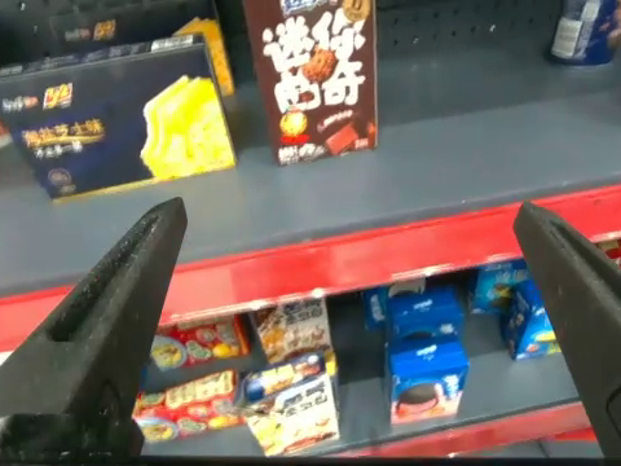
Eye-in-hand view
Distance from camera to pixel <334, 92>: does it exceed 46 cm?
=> No.
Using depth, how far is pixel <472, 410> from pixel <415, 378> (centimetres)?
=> Roughly 14.4 cm.
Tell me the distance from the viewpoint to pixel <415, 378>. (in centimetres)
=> Roughly 52.2 cm.
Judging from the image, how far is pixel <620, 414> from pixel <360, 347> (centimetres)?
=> Roughly 61.5 cm.
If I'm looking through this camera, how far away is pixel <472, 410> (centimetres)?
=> Roughly 59.6 cm.
